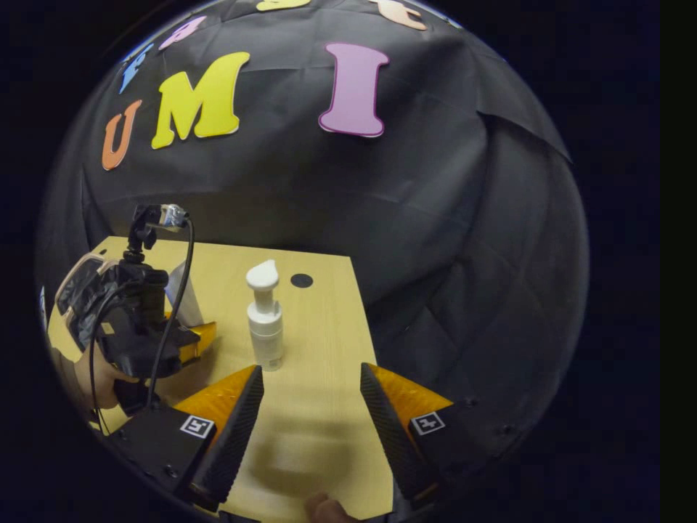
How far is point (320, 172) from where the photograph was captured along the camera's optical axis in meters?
0.610

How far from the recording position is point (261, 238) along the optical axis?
694mm

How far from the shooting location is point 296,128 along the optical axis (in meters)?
0.528

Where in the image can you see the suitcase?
[79,290]

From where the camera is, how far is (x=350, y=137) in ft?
1.856

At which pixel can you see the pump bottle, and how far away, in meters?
(266, 319), 0.263 meters

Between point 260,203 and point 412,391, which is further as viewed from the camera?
point 260,203

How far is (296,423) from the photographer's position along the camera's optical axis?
0.871 feet

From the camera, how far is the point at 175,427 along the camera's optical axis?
0.049 metres

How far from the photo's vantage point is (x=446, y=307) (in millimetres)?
833

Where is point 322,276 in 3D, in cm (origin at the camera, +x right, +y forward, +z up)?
(-6.7, 62.6, -4.3)

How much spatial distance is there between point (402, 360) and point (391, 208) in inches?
29.96

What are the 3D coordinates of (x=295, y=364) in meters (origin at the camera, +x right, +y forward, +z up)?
(-0.086, 0.369, -0.200)

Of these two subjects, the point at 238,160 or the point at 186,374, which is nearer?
the point at 186,374

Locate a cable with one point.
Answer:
(183, 283)

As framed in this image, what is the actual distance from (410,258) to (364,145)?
0.436 meters

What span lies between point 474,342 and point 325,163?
2.559 ft

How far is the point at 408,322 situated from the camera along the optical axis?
3.209ft

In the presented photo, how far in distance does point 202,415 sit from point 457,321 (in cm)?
86.0

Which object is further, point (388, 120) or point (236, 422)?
point (388, 120)
